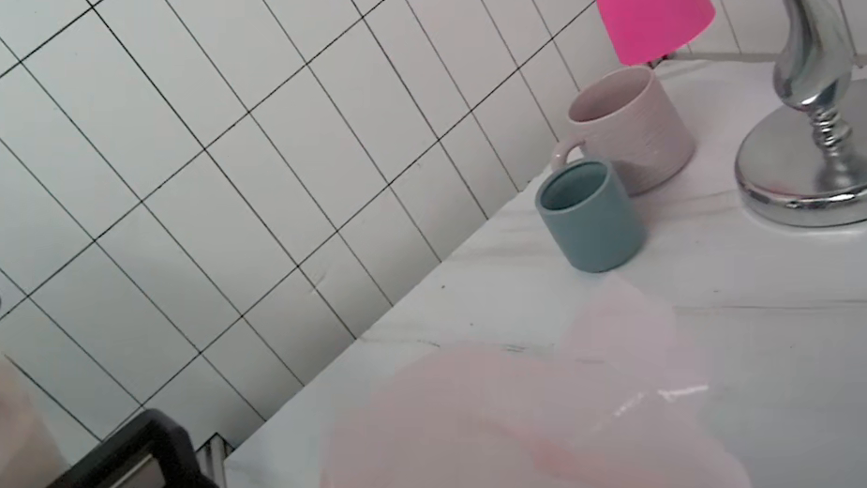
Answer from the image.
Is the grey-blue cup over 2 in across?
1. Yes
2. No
1
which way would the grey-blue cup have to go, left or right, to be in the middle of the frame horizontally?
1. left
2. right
1
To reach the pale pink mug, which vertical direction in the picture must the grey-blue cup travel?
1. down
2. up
2
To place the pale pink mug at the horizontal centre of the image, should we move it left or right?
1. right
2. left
2
